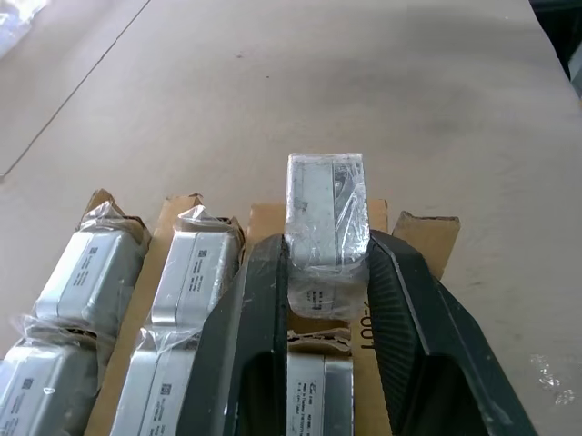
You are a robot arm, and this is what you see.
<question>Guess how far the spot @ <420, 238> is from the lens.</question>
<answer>5.1 inches</answer>
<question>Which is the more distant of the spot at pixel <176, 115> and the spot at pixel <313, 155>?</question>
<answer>the spot at pixel <176, 115></answer>
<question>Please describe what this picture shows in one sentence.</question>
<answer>A gripper with two black fingers holds a silver rectangular object wrapped in clear plastic above similar wrapped objects separated by cardboard strips on a pale surface.</answer>
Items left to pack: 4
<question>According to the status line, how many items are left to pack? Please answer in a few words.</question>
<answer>4 items</answer>
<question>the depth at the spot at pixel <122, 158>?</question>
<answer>8.9 inches</answer>
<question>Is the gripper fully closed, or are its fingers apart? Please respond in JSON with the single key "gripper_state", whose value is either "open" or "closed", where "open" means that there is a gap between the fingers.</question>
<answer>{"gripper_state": "open"}</answer>
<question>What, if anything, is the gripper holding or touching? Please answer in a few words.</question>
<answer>A plastic-wrapped silver rectangular object</answer>
